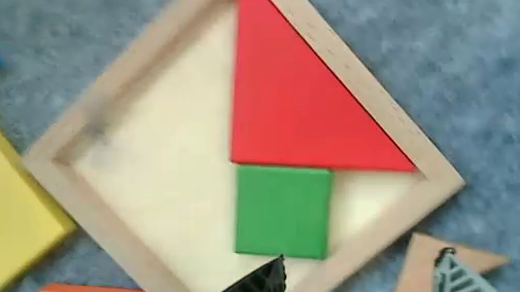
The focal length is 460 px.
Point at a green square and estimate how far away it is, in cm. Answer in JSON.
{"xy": [283, 212], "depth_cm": 17.4}
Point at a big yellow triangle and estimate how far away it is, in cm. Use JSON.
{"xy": [6, 219], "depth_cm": 18.9}
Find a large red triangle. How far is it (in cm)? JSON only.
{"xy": [289, 101], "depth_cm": 16.7}
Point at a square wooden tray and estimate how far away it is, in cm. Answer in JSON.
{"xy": [113, 225], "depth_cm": 18.7}
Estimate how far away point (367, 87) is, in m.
0.164
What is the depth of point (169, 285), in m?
0.187
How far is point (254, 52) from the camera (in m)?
0.165
